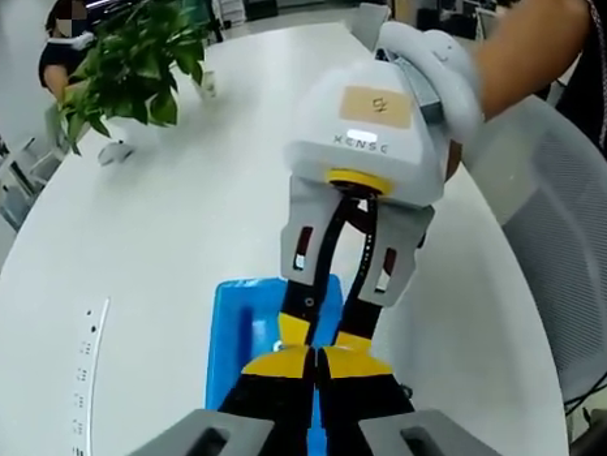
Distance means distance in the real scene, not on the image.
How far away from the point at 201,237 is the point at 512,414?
0.45m

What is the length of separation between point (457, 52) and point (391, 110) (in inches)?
1.47

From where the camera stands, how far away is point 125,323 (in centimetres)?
29.9

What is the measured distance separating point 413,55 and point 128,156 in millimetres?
709

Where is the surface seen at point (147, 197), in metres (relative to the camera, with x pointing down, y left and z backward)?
(-0.056, 0.295, -0.458)

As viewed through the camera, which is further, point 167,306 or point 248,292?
point 167,306

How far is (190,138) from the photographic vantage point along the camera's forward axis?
0.57 metres

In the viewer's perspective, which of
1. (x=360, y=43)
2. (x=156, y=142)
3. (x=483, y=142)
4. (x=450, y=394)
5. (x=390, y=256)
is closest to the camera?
(x=390, y=256)

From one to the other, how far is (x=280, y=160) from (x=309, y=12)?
6.15 m

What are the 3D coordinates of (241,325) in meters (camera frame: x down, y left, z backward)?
(0.105, 0.067, -0.280)

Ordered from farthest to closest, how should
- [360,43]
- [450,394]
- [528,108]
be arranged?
[360,43]
[528,108]
[450,394]

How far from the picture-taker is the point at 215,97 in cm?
71.3

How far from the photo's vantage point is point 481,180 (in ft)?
1.28

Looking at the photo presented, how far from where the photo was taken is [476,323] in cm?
24.0

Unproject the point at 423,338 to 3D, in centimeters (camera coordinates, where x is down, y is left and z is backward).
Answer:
(11.3, -12.2, -24.5)

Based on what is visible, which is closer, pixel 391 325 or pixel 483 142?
pixel 391 325

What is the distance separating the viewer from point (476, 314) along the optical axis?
0.25m

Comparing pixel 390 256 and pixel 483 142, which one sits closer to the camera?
pixel 390 256

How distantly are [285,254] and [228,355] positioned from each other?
0.14m

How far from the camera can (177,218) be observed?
408 mm

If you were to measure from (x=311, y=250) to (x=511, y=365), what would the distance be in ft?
0.83

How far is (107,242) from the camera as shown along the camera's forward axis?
1.315 feet

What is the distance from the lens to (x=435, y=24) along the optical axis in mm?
3391
